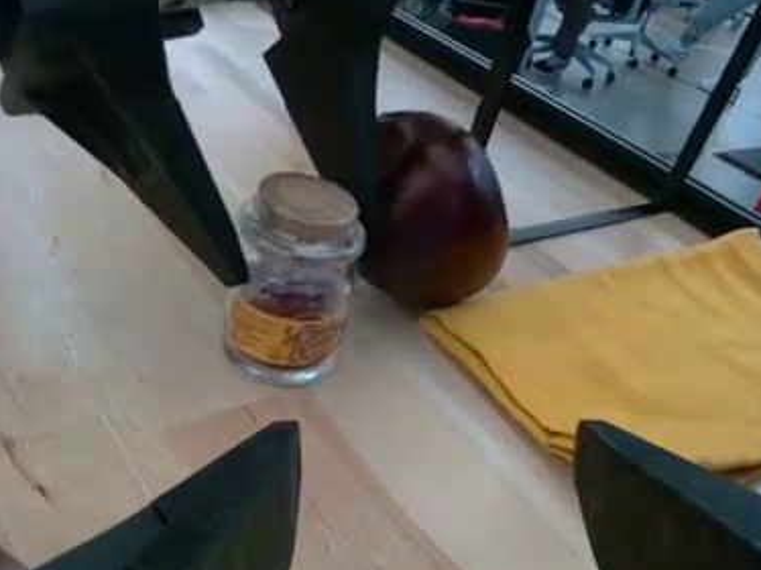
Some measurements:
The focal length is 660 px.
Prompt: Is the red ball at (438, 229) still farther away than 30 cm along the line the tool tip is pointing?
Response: no

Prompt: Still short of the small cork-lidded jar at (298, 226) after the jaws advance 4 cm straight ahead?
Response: yes

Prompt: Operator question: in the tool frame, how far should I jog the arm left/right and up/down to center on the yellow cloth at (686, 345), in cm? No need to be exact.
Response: right 12 cm; down 5 cm

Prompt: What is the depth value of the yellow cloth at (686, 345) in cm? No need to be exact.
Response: 29 cm

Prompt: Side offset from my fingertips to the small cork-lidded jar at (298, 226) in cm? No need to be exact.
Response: left 4 cm

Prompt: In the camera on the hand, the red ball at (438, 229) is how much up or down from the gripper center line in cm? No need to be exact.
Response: up 1 cm

